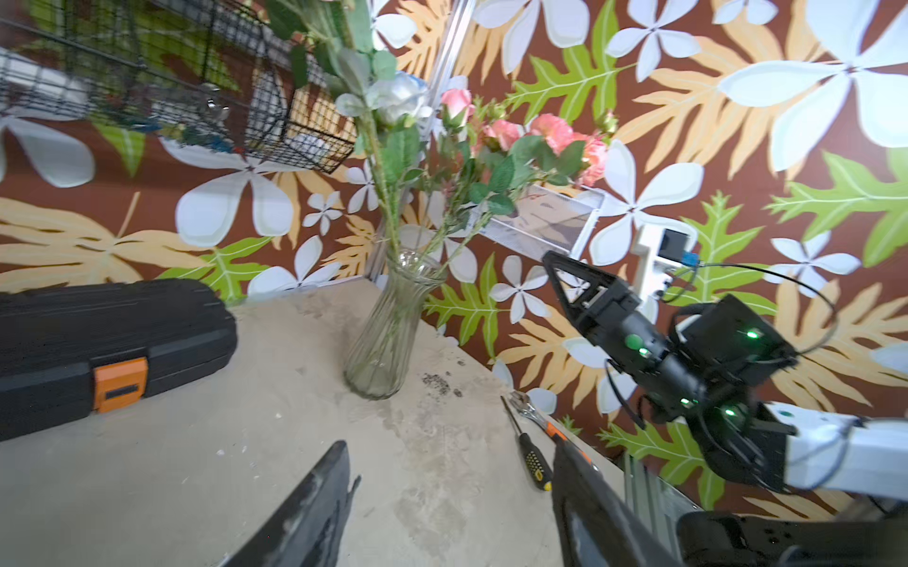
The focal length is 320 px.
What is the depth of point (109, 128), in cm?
35.4
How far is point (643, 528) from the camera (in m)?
0.06
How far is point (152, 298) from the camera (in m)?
0.39
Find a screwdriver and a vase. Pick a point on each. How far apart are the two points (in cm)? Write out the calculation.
Screwdriver: pixel (540, 475), depth: about 48.8 cm
Vase: pixel (376, 365), depth: about 48.2 cm
Offset in the image plane: about 29.8 cm
Depth offset = 48.8 - 48.2 = 0.6 cm
Total distance = sqrt(offset in the image plane^2 + depth offset^2) = sqrt(29.8^2 + 0.6^2) = 29.8 cm
